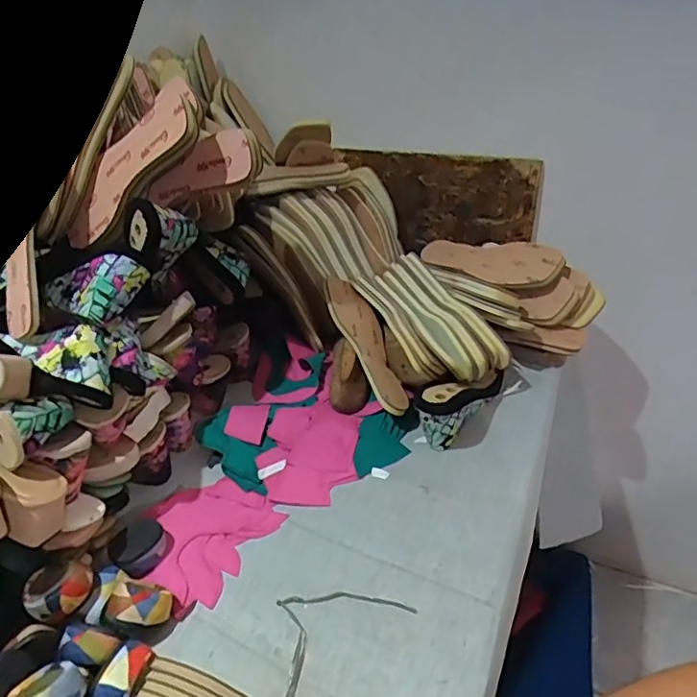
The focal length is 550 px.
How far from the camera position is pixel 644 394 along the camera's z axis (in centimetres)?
104.7

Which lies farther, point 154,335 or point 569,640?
point 569,640

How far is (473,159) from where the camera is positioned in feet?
2.75

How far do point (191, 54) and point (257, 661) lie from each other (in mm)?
855

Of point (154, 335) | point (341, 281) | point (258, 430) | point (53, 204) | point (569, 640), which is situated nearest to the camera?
point (53, 204)

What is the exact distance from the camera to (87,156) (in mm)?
631

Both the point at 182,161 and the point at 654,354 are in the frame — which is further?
the point at 654,354

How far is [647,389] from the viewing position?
1.04 metres

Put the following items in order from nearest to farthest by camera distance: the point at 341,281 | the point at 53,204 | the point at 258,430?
1. the point at 53,204
2. the point at 258,430
3. the point at 341,281

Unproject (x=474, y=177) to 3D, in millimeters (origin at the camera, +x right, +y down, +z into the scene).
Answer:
(198, -269, 861)

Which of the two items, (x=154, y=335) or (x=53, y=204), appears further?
(x=154, y=335)

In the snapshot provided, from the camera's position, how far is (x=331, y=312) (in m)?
0.81

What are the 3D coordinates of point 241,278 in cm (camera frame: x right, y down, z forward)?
(-15.5, -10.1, 79.4)

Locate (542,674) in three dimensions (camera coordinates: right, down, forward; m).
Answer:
(0.406, 0.680, 1.143)

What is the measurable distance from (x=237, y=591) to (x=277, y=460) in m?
0.17

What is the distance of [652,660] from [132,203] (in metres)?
1.42

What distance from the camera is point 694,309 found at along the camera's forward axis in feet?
2.78

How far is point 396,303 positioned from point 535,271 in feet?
0.67

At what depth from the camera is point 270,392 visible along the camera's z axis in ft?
2.81

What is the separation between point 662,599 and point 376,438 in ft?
3.29

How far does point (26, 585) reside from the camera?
54.9 centimetres

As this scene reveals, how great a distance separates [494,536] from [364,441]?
8.08 inches

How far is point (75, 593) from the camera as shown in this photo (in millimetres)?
548
